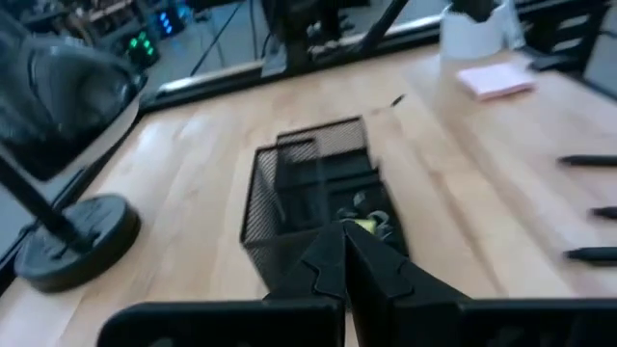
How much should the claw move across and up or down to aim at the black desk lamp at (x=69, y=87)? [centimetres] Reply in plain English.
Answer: You point straight at the black desk lamp at (x=69, y=87) after moving 20.0 cm left and 3.9 cm up.
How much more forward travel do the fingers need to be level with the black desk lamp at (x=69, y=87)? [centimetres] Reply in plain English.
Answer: The remaining forward travel before the fingers are even with the black desk lamp at (x=69, y=87) is 15.4 cm.
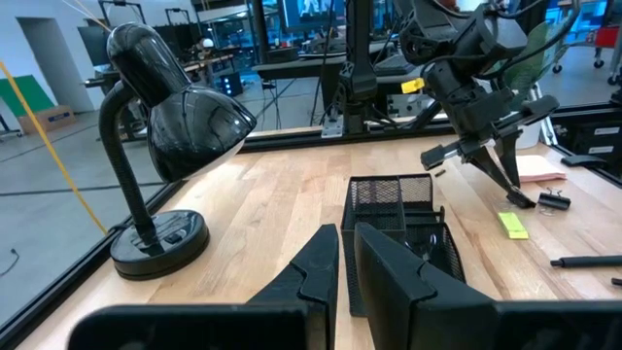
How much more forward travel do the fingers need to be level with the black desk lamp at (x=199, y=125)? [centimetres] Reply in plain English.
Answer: The remaining forward travel before the fingers are even with the black desk lamp at (x=199, y=125) is 24.1 cm.
